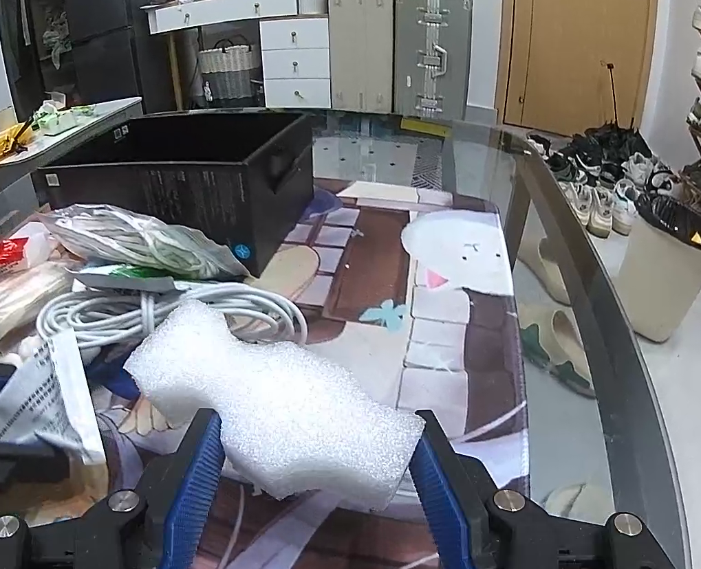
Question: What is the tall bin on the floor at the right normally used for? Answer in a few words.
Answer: Holding rubbish

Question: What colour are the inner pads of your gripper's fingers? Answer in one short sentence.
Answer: The pads are blue.

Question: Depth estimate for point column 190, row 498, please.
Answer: approx. 76 millimetres

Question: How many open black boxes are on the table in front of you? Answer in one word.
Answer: One

